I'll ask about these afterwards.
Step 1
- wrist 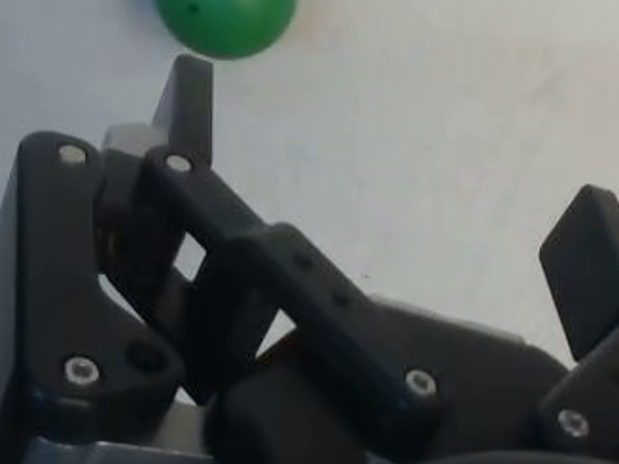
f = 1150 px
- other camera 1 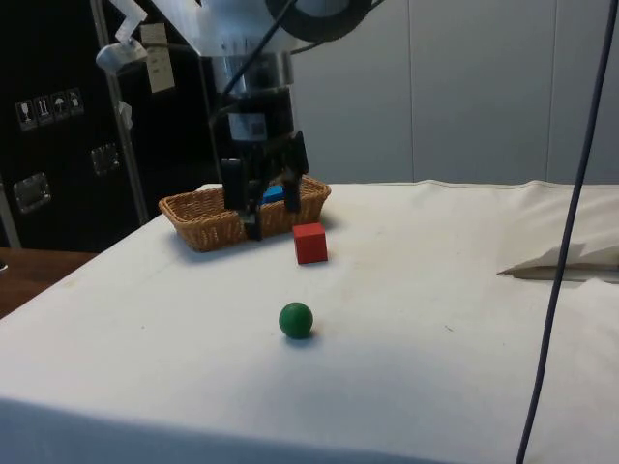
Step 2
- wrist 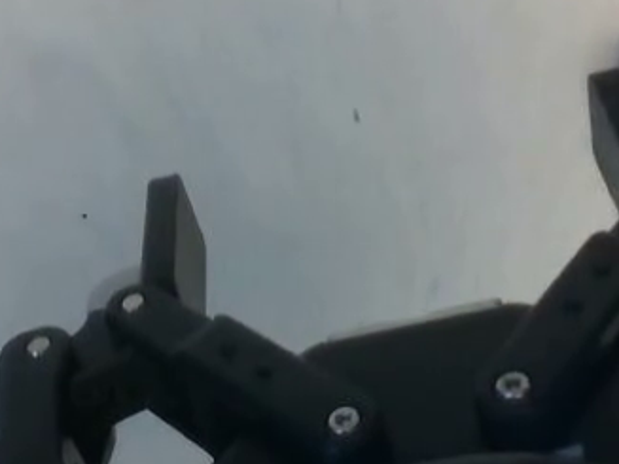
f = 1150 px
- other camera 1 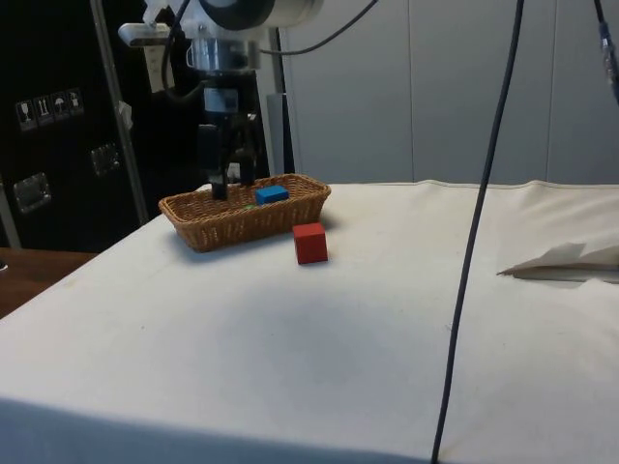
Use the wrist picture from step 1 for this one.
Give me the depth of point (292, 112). about 40.9cm
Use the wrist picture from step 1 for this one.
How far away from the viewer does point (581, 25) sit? about 39.7cm
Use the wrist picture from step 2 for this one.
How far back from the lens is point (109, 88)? about 41.1cm
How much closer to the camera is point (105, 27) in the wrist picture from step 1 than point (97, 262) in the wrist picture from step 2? 7.2cm
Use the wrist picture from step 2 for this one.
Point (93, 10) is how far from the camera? about 39.5cm
